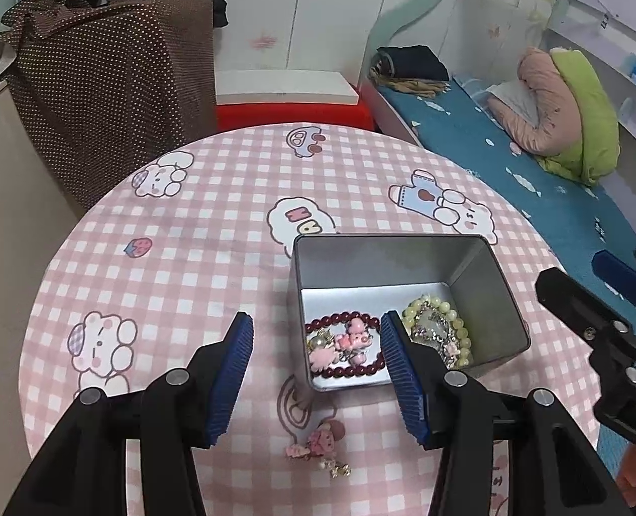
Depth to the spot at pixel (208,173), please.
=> About 313 mm
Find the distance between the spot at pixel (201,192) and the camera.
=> About 295 mm
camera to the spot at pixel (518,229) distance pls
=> About 334 mm
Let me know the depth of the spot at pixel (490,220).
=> About 334 mm
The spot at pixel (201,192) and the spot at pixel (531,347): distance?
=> About 360 mm
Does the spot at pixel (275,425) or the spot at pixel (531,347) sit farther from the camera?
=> The spot at pixel (531,347)
